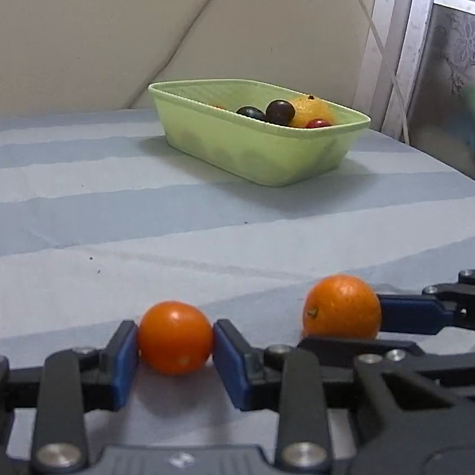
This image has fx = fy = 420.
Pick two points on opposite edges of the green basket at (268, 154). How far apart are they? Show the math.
True size ≈ 17.9 cm
Edge pixels: (153, 100), (343, 157)
Apparent size = √((343 − 153)² + (157 − 100)²) = 198 px
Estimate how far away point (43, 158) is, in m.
0.328
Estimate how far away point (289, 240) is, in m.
0.254
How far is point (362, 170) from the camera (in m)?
0.383
